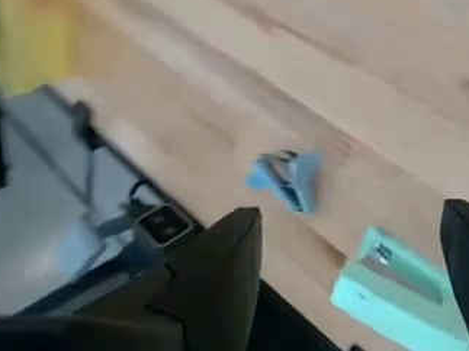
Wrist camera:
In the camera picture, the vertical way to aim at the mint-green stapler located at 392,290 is down.
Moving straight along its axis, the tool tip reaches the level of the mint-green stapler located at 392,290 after 145 millimeters.
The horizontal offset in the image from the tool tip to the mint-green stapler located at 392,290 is 44 millimeters to the right.
